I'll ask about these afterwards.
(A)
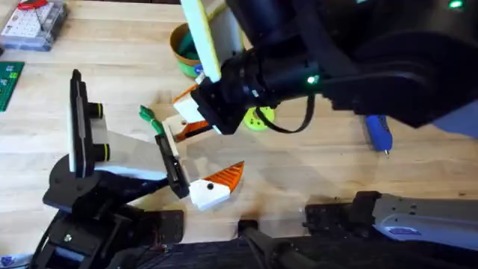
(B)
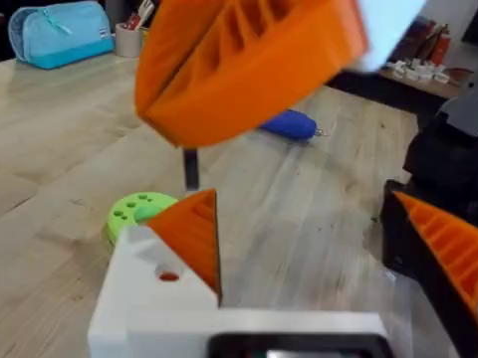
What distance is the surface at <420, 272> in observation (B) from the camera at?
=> Close to 13.9 cm.
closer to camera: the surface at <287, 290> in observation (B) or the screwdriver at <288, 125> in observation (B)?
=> The surface at <287, 290> in observation (B), I think.
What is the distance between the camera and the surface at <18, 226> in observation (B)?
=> 34.6 cm, roughly.
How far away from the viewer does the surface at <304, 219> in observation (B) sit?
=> Around 46.2 cm.
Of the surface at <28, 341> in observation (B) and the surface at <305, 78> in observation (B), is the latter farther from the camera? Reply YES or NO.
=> NO
